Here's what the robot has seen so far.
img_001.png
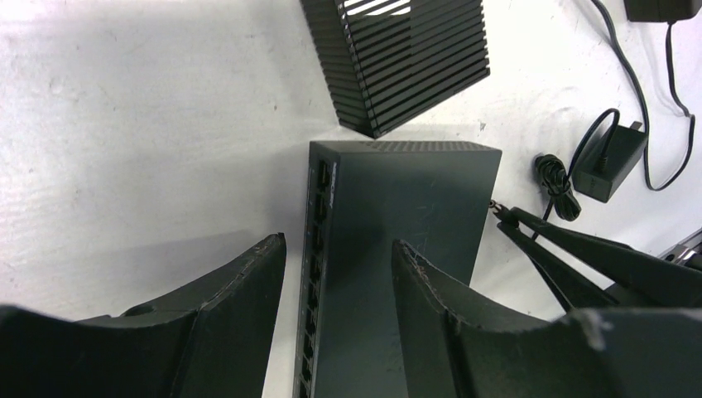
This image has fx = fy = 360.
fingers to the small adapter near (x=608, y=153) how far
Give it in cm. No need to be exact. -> 24
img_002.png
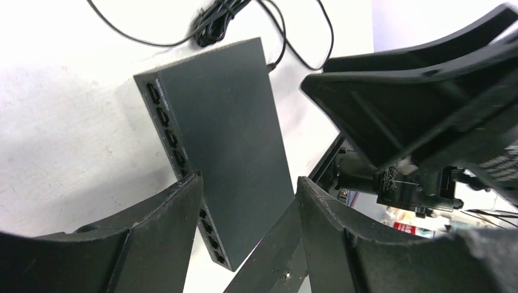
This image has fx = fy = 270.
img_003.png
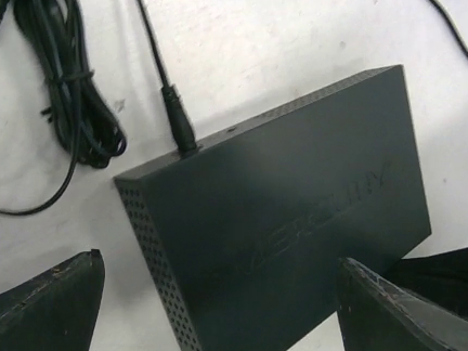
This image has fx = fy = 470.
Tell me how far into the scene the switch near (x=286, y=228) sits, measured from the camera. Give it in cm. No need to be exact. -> 20
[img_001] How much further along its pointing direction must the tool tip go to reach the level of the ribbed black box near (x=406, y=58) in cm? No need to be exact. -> 5
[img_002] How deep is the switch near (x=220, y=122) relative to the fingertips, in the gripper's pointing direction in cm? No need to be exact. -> 4
